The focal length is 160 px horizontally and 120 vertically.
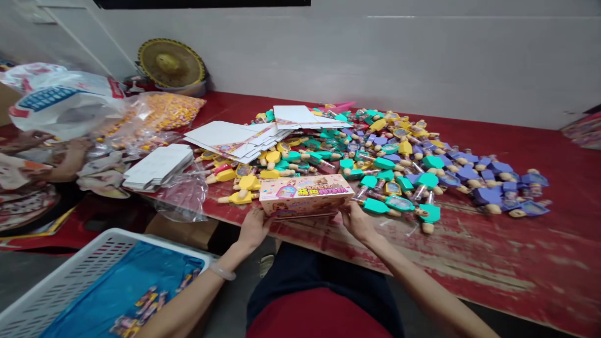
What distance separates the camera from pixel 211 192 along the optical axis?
58.2 cm

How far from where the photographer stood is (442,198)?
612 millimetres

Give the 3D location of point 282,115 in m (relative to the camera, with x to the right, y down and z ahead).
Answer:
(-0.093, -0.359, 0.782)

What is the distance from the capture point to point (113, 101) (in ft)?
2.60

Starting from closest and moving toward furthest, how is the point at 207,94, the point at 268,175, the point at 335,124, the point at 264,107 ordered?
the point at 268,175
the point at 335,124
the point at 264,107
the point at 207,94

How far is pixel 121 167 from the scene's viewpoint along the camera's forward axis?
2.016 ft

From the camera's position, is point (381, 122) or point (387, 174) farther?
point (381, 122)

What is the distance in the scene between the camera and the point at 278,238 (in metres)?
0.48

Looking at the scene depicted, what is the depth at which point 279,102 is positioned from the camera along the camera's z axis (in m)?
1.11

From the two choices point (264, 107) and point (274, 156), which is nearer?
point (274, 156)

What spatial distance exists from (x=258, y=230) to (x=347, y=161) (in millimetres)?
467

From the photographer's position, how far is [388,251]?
0.35m

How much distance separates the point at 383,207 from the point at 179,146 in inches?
34.05

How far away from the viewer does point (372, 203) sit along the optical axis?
21.63 inches

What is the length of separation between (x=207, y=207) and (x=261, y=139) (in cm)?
38.9

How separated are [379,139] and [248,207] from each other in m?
0.68

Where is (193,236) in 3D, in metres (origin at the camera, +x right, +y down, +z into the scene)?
(-0.467, 0.389, 0.658)

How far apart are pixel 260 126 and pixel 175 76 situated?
97.4cm

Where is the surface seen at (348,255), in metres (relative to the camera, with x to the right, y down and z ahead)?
(0.135, 0.323, 0.448)

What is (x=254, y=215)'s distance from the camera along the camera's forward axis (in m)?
0.41

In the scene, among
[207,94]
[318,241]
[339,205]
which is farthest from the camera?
[207,94]

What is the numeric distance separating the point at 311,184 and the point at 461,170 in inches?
26.14

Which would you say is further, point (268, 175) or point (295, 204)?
point (268, 175)
